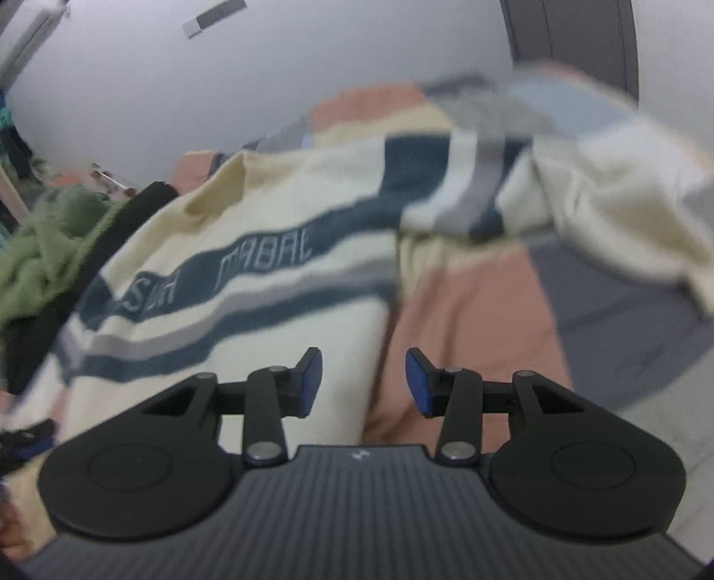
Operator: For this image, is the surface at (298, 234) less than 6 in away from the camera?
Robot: no
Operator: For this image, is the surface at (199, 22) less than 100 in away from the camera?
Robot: yes
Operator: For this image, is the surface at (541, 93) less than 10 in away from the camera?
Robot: no
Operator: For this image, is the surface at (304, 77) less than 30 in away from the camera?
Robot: no
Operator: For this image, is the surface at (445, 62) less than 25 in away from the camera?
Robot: no
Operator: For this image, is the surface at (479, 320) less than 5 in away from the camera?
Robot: no
